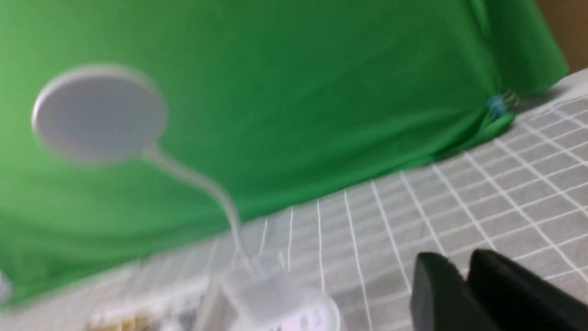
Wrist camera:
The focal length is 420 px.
depth reading for point (24, 189) ... 78.4 centimeters
distant one of point (23, 209), point (319, 99) ... Point (23, 209)
point (27, 189) camera distance ... 78.5 centimeters
depth reading for point (582, 140) ... 54.9 centimeters
Distance (point (27, 189), point (280, 25)) ... 56.4 centimeters
dist point (582, 140) to point (24, 189) ... 92.1 centimeters
point (467, 181) z distance from camera ... 57.9 centimeters
